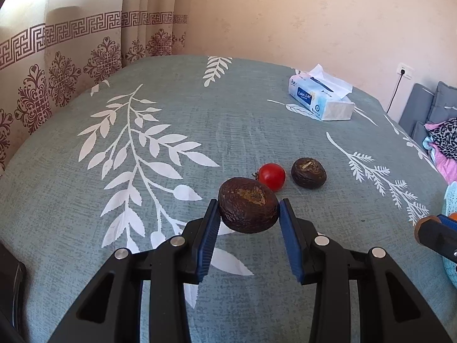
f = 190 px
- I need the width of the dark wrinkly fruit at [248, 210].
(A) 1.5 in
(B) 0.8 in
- A
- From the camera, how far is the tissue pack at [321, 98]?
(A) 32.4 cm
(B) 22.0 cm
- A
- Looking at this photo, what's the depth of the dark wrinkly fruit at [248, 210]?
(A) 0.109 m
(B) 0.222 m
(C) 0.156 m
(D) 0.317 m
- A
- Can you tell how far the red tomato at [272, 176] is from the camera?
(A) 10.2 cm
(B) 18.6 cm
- B
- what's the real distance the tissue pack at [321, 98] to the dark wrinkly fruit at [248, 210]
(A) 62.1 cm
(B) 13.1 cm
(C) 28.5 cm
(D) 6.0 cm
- C
